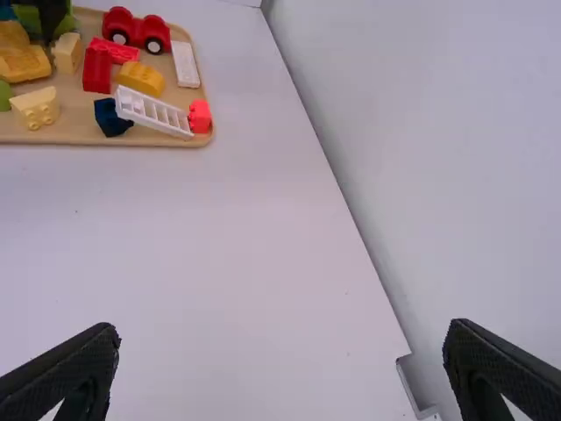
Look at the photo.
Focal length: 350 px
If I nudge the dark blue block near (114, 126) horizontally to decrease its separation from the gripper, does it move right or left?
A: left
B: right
B
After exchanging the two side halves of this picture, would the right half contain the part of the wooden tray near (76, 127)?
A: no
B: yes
B
